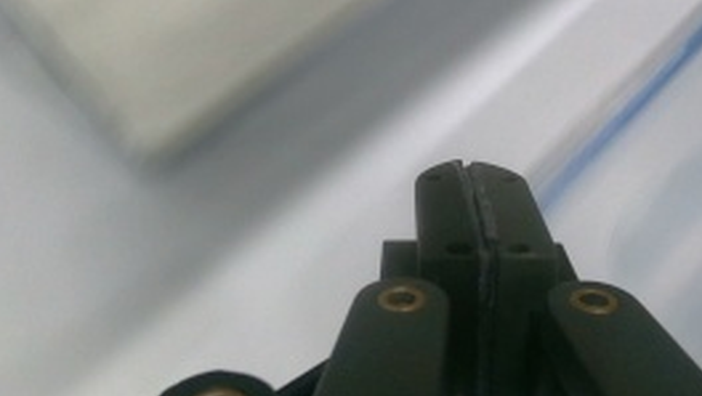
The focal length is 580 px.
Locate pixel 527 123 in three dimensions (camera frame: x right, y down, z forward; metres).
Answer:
(0.067, -0.028, 0.213)

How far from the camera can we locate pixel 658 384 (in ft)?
0.19

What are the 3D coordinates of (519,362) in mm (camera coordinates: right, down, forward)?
(26, 26, 86)

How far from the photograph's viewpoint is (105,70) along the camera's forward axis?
0.23m

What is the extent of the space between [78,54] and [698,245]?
9.29 inches

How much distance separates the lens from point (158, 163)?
0.723ft

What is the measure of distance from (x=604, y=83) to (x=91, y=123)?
0.20 meters

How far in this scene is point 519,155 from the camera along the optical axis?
0.685 feet

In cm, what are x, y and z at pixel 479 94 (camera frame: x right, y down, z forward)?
(5.0, -4.0, 21.9)

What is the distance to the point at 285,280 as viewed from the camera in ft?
0.66

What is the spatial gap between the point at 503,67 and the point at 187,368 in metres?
0.16

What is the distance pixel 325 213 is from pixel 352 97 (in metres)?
0.05

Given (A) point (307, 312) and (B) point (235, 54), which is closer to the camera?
(A) point (307, 312)

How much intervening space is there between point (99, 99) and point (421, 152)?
0.12 metres

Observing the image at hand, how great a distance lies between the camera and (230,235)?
20.8 cm

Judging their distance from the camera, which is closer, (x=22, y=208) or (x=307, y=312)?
(x=307, y=312)

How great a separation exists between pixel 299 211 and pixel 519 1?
0.406ft

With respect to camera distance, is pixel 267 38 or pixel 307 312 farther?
pixel 267 38

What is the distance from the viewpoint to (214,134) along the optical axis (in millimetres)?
222

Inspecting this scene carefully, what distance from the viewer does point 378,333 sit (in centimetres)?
7.3

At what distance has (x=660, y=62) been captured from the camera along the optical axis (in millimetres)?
217
